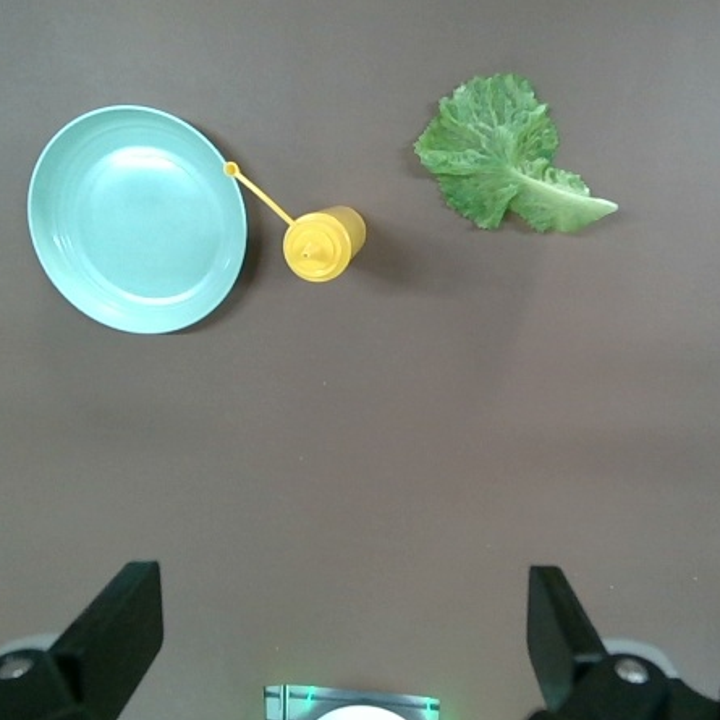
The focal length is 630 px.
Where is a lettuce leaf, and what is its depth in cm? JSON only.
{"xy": [491, 143], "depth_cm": 52.7}
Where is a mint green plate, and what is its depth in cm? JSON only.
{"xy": [138, 228], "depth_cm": 57.3}
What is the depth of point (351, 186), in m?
0.559
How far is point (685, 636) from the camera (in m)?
0.653
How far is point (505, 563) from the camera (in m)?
0.644
